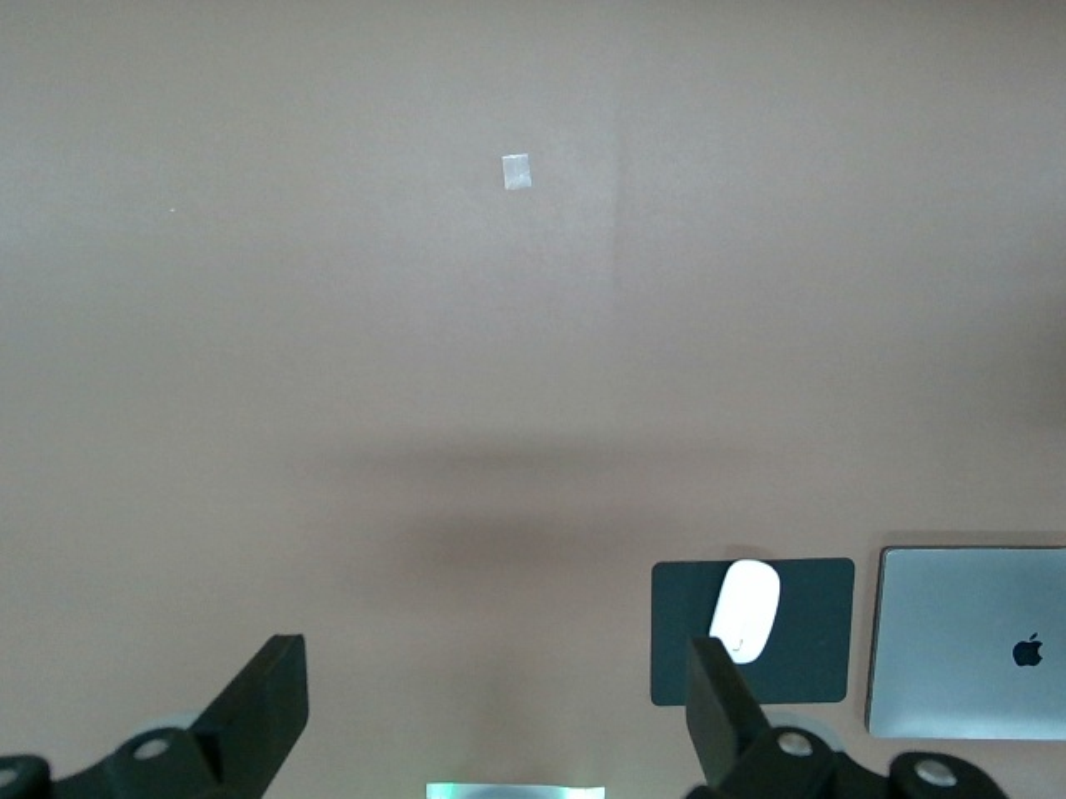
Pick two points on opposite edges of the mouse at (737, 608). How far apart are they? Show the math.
True span ≈ 6.1 cm
Edge pixels: (716, 603), (774, 619)
Apparent span = sqrt((774 - 716)^2 + (619 - 603)^2) = 60 px
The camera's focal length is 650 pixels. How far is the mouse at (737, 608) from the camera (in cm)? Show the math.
Depth = focal length * true span / apparent span = 650 * 6.1 / 60 = 66.1 cm
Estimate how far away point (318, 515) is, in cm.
65.4
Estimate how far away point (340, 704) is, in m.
0.693
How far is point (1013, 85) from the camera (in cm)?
57.3
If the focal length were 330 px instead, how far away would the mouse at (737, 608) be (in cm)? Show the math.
Depth = focal length * true span / apparent span = 330 * 6.1 / 60 = 33.5 cm
